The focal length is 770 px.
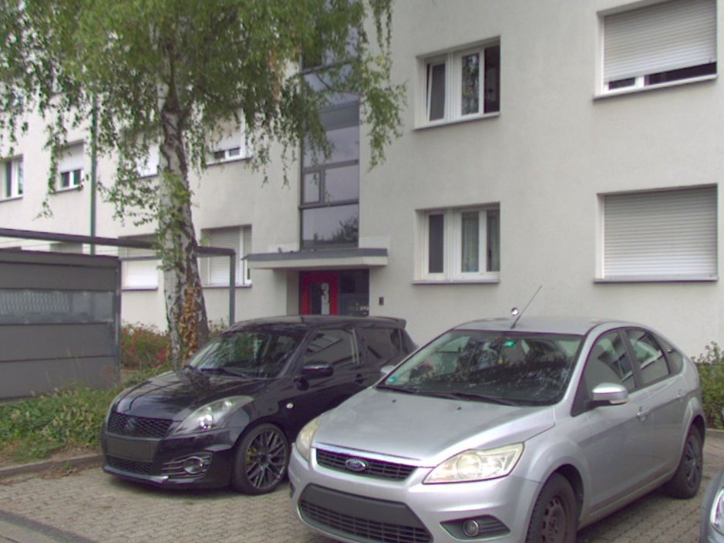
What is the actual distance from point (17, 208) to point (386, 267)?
14155 millimetres

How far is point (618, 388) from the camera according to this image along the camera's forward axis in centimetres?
488

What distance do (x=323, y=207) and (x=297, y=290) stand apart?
77.1 inches

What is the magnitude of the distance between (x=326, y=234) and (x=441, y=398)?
40.0 feet

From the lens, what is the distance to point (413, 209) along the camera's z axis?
14.0 metres

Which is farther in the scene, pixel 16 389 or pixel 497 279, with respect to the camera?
pixel 497 279

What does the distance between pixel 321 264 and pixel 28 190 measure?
12670mm

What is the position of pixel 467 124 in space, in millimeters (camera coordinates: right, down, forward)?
(1813, -2462, 13371)

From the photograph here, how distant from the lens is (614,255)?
11964 millimetres

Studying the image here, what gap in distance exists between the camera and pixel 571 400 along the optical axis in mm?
4773

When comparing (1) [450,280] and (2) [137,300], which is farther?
(2) [137,300]

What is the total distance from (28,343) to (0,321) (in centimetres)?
57

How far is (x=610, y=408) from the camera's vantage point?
196 inches

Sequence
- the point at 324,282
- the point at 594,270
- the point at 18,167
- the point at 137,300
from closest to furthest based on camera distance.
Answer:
the point at 594,270 → the point at 324,282 → the point at 137,300 → the point at 18,167

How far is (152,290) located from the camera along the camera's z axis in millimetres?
19094

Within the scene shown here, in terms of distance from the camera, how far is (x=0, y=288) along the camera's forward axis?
454 inches

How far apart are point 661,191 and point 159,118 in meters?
7.32

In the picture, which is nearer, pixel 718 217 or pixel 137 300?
pixel 718 217

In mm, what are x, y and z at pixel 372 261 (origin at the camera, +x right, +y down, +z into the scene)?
(170, -164, 13989)

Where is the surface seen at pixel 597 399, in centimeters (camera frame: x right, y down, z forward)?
(151, 80, 494)

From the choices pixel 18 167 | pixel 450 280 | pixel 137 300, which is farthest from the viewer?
pixel 18 167

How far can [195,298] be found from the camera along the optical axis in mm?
8986

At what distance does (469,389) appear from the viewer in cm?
491
